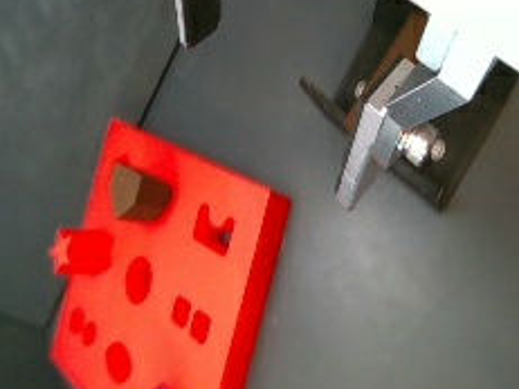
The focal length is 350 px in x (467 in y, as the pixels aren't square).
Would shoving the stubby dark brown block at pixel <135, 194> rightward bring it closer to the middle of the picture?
yes
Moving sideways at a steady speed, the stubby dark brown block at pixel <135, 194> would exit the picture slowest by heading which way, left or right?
right
